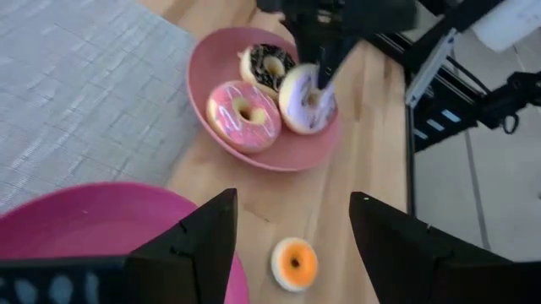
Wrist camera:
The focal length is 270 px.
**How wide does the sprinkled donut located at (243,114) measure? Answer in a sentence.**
It's about 85 mm across.

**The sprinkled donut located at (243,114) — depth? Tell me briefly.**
Approximately 302 mm.

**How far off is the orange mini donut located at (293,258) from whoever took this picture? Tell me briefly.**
Roughly 279 mm.

